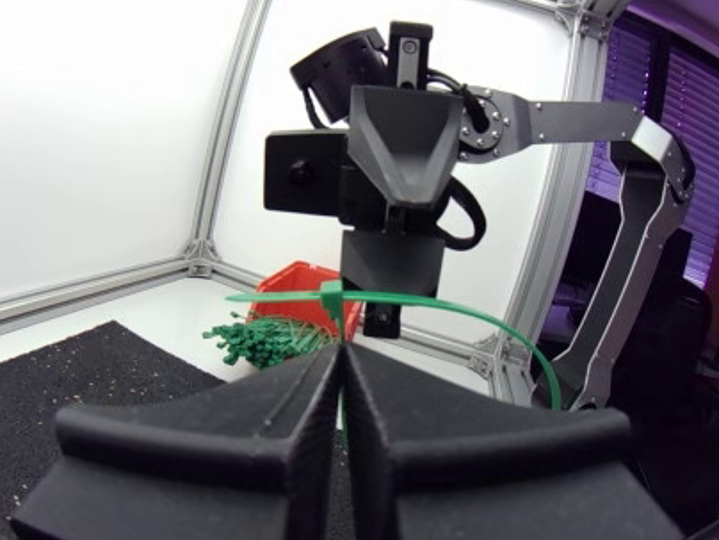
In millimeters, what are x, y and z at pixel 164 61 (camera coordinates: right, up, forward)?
(-361, 384, 614)

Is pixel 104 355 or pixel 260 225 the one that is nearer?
pixel 104 355

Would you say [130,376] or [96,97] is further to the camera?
[96,97]

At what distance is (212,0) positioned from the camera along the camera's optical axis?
2.156ft

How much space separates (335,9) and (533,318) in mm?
771

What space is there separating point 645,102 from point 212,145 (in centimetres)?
258.8

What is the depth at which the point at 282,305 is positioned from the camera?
684mm

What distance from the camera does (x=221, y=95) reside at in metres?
0.813

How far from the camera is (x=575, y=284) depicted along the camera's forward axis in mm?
1609

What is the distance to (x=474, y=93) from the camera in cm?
25.3

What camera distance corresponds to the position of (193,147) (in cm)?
79.9

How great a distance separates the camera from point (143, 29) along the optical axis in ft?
1.737

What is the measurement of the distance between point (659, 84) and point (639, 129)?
2448 mm

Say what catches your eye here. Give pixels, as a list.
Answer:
- tie (474, 314)

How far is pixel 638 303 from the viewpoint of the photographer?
0.356m

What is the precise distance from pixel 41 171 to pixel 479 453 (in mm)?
650

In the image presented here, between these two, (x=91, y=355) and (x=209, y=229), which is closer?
(x=91, y=355)

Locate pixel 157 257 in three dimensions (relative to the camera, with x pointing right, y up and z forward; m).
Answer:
(-0.437, 0.022, 0.798)
